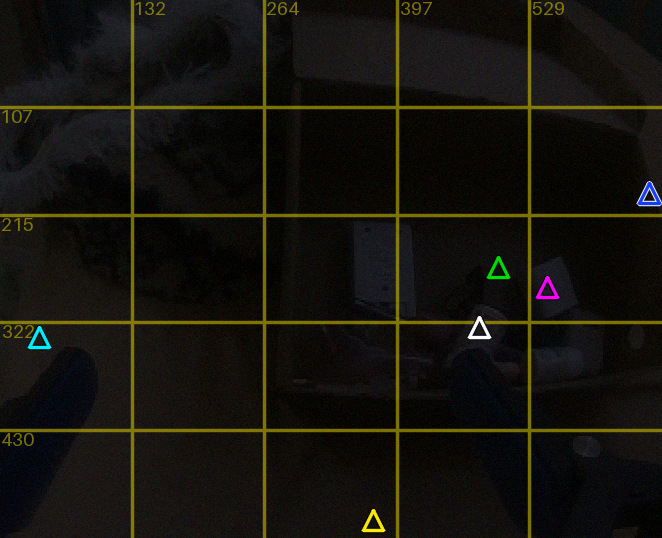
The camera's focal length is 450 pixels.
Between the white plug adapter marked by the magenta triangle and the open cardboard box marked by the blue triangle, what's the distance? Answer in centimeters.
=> 11.4 centimetres
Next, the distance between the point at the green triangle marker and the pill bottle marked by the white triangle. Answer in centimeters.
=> 9.1 centimetres
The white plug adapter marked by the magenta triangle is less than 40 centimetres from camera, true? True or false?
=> true
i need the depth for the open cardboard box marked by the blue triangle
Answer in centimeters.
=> 28.5 centimetres
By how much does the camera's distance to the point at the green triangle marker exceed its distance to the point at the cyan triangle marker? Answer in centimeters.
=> 6.7 centimetres
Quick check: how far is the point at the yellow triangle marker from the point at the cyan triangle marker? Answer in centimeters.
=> 26.5 centimetres
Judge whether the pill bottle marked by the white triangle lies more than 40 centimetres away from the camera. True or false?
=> false
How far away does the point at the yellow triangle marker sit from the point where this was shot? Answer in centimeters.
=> 24.2 centimetres
